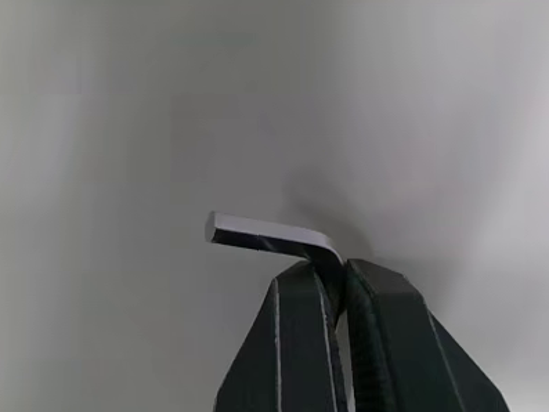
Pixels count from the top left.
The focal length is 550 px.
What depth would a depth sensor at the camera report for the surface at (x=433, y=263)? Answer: 0.09 m
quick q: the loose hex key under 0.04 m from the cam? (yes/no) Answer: No
